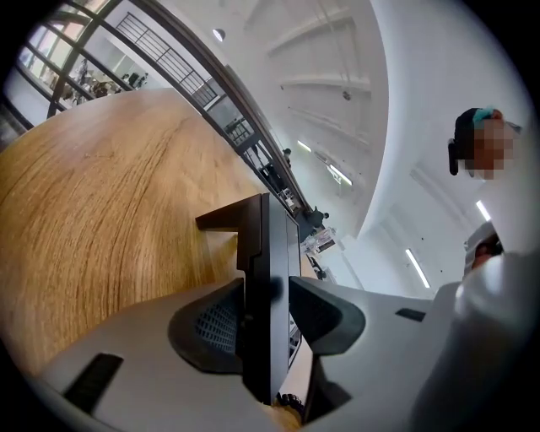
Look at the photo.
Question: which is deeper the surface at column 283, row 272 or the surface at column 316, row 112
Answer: It would be the surface at column 316, row 112.

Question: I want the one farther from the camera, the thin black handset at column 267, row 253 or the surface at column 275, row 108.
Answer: I think the surface at column 275, row 108.

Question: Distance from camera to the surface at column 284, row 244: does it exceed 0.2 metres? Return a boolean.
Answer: false

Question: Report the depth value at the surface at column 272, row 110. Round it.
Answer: About 4.2 metres from the camera.

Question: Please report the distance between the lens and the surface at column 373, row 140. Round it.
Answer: The camera is 2.1 metres from the surface at column 373, row 140.

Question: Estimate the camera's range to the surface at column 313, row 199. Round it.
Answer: Around 4.5 metres.

